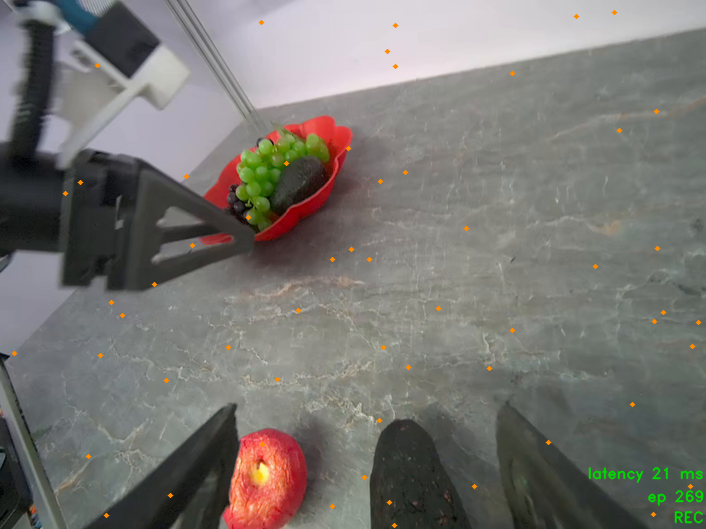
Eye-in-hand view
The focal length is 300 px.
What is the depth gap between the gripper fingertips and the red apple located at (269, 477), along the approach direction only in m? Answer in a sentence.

The forward distance from the fingertips along the tool axis to the red apple located at (269, 477) is 0.046 metres.

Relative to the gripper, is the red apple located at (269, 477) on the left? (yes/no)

Yes.

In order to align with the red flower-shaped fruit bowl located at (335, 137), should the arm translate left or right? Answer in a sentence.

The red flower-shaped fruit bowl located at (335, 137) is positioned to the gripper's left.

